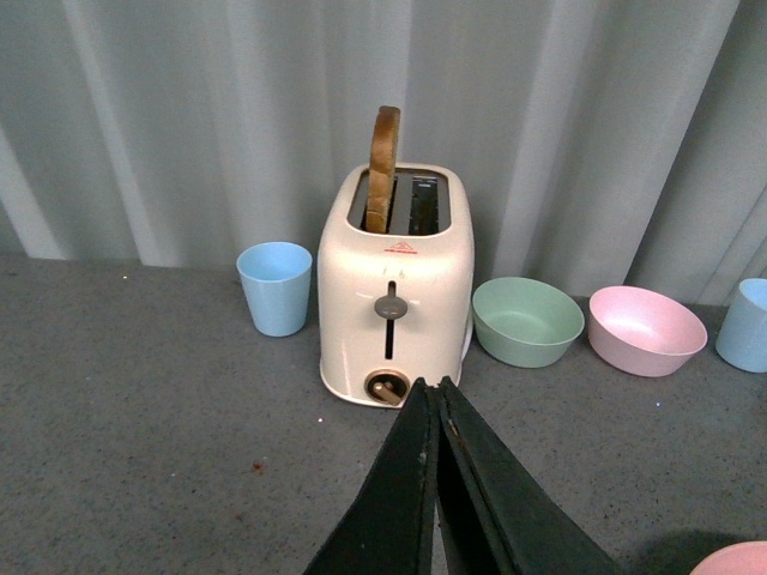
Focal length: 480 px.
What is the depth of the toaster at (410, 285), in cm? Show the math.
True span: about 12.2 cm
Opposite edges: (318, 285), (471, 285)
Span in pixels = 471 - 318 = 153 px
Depth = focal length * true span / span in pixels = 480 * 12.2 / 153 = 38.3 cm
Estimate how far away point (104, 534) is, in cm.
33.9
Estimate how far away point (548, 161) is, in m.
0.527
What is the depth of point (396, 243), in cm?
36.5
